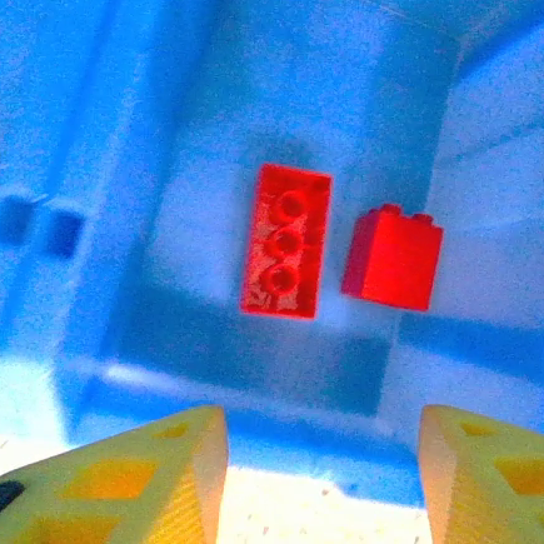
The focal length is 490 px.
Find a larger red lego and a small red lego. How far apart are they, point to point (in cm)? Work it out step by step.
Larger red lego: at (293, 196), depth ≈ 21.3 cm
Small red lego: at (393, 259), depth ≈ 21.6 cm
Offset across the image ≈ 5.2 cm
Depth offset = 21.6 − 21.3 = 0.3 cm
Total distance = √(offset across the image² + depth offset²) = √(5.2² + 0.3²) = 5.2 cm
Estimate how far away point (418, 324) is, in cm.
22.7
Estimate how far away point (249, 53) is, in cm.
23.2
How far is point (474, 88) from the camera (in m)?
0.237
